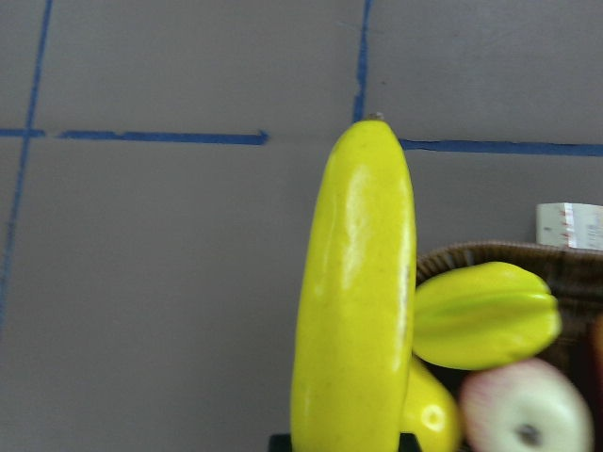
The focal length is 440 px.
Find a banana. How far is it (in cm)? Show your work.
Location: (354, 315)
Opposite edges: (303, 282), (413, 291)
Size in the image = √((413 − 303)² + (291 − 282)²) = 110 px
Real size ≈ 3.3 cm
Distance from the camera = focal length × real size / size in the image = 440 × 3.3 / 110 = 13.2 cm
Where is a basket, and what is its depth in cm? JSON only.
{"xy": [572, 272], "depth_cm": 31.1}
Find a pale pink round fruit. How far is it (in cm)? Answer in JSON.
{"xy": [520, 407], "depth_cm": 26.9}
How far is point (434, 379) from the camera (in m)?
0.311
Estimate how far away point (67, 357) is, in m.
0.468
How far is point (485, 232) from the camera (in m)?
0.363
